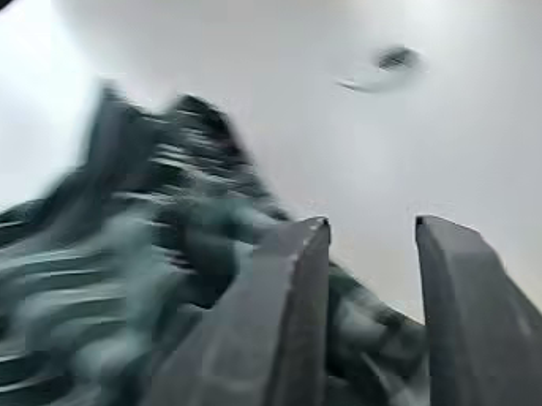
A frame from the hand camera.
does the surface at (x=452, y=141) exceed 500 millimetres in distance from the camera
nope
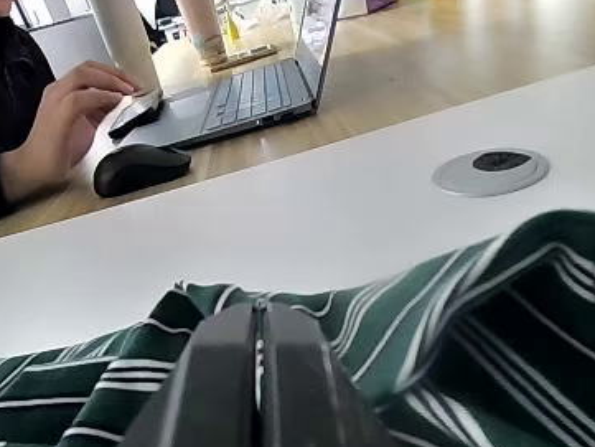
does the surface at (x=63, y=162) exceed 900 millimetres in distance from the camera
nope
